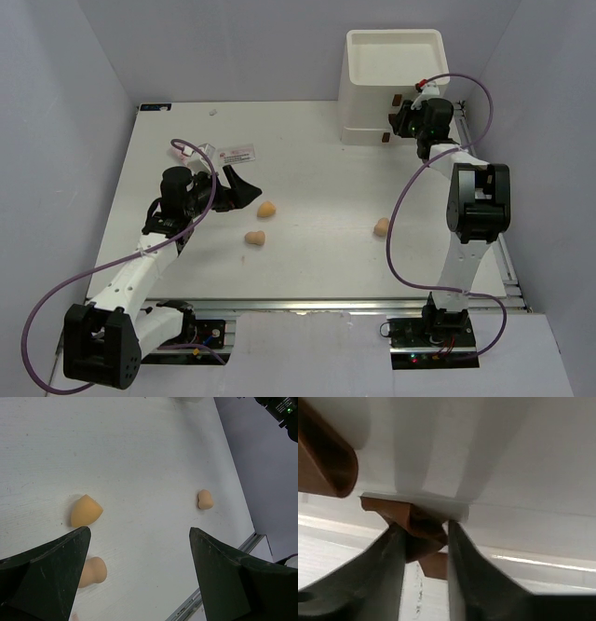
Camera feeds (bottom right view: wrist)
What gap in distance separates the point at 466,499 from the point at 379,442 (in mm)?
39

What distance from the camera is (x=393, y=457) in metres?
0.087

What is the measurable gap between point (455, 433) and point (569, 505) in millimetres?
45

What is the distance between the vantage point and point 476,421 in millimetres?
64

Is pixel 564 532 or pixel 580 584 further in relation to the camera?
pixel 580 584

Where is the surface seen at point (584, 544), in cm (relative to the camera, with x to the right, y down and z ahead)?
(5.2, 1.3, 14.0)

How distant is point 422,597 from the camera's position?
0.834ft

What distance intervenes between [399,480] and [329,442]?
2.9cm

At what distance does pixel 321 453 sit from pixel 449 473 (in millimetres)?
32

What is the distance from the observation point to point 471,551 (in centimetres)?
11.0

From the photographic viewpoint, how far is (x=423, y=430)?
71mm

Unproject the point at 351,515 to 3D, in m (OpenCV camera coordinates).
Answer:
(-0.044, 0.003, 0.171)

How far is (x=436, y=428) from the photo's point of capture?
6.9cm

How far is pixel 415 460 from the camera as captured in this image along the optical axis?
0.285 ft

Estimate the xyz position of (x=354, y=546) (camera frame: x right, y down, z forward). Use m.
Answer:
(-0.068, 0.027, 0.271)

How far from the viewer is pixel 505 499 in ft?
0.340

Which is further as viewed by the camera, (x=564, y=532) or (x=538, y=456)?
(x=564, y=532)

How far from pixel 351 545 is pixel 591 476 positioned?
219 mm

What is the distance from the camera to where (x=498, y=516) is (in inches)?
4.77

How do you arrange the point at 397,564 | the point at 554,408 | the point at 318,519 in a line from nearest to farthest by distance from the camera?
the point at 554,408 → the point at 397,564 → the point at 318,519

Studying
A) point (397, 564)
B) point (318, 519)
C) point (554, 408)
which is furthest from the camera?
point (318, 519)

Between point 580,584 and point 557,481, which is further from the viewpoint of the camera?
point 580,584

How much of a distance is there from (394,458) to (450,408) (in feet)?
0.097
